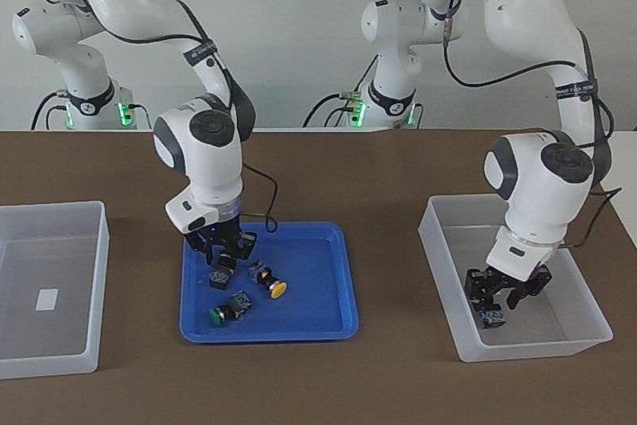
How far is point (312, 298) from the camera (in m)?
0.971
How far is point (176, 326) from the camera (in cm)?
91.9
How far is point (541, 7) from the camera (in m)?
0.722
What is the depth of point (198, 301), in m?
0.958
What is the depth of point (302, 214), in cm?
109.7
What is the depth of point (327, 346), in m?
0.916
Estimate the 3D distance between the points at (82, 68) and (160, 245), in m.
0.495
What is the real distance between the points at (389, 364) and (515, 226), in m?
0.328
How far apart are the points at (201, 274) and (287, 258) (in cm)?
18.3
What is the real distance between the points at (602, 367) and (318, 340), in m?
0.526
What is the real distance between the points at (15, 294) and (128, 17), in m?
0.571
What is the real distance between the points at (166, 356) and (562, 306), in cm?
77.0
